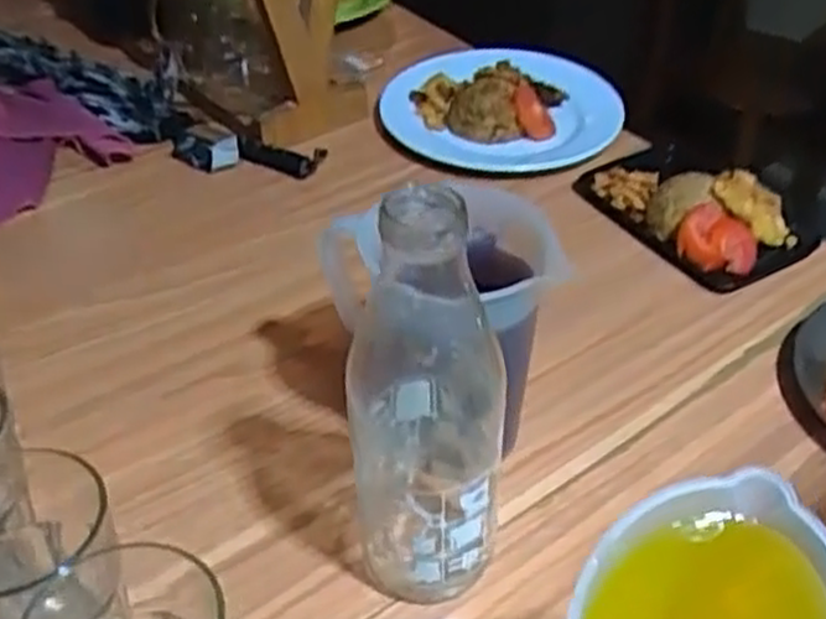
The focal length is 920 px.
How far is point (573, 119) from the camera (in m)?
0.957
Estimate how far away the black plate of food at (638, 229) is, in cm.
86.3
